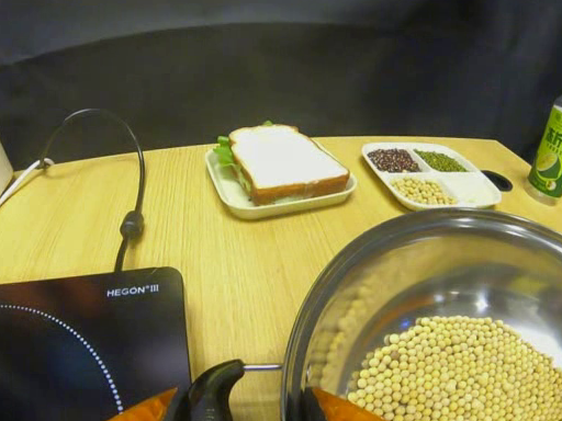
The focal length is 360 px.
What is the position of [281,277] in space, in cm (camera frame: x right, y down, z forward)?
(0.1, 5.9, 26.5)

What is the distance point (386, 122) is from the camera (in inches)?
23.30

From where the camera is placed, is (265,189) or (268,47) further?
(268,47)

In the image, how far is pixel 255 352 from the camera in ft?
0.67

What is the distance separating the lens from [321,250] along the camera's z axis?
294 mm

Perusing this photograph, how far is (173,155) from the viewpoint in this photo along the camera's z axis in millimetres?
458

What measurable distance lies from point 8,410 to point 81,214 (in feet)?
0.86

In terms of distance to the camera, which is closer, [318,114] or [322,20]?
[322,20]

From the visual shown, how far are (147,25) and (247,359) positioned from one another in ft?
1.72

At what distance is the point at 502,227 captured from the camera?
224 millimetres

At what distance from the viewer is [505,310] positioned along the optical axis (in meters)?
0.22

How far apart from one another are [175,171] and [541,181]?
47.0 centimetres

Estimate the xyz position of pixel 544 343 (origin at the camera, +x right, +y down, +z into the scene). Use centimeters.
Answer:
(20.6, 10.6, 19.3)

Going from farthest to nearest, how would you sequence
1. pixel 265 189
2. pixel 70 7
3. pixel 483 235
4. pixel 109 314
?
pixel 70 7, pixel 265 189, pixel 483 235, pixel 109 314

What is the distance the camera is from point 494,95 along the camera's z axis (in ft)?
1.82

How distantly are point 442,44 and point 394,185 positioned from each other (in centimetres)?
37.9

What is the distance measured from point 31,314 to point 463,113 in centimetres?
70.9

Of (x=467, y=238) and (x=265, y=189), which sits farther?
(x=265, y=189)

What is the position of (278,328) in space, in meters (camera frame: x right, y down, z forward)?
(-0.001, 0.089, 0.223)

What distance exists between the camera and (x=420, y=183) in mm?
362

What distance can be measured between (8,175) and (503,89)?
0.85m

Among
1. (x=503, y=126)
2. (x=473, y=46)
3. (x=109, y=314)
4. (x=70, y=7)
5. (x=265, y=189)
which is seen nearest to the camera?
(x=109, y=314)

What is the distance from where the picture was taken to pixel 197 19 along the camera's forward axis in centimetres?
45.3
